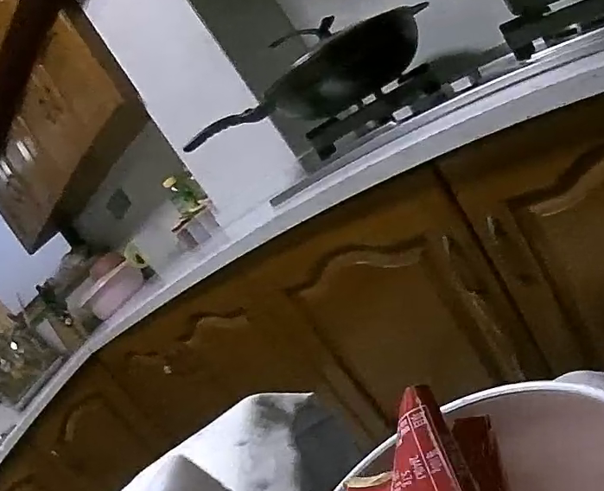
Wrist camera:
Measured from the camera, point (345, 284) is 34.8 inches away.
Looking through the camera, point (269, 53) is about 49.0 inches away.
Measured from the camera, point (241, 325) is 43.8 inches away.
From where the picture was taken, point (464, 168) is about 26.0 inches away.
Point (27, 196) has a depth from the camera of 77.6 inches.
The distance between the camera and point (54, 97) comes out to 60.0 inches.
In this image, the depth of point (457, 311) is roughly 30.8 inches.
The estimated distance from point (54, 97) to point (345, 284) is 48.1 inches.
